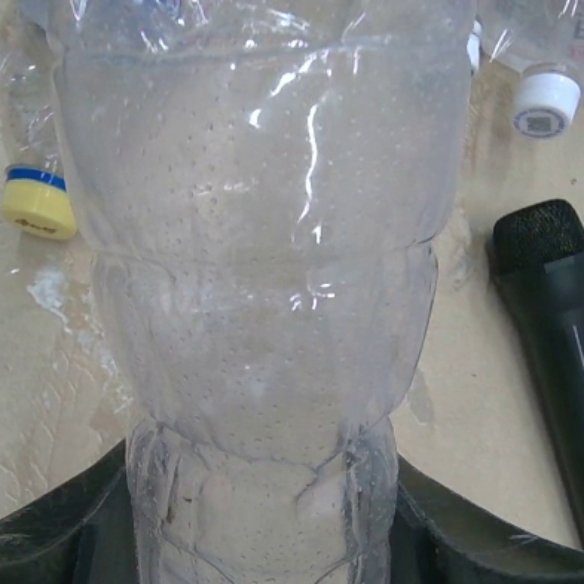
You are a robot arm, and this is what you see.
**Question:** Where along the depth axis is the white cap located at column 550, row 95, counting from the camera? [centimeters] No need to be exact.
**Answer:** 28 cm.

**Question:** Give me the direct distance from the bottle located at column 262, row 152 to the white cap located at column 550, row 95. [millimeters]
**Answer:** 278 mm.

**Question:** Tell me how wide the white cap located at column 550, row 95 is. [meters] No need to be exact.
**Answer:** 0.03 m.

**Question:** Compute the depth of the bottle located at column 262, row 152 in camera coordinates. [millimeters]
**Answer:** 62 mm.

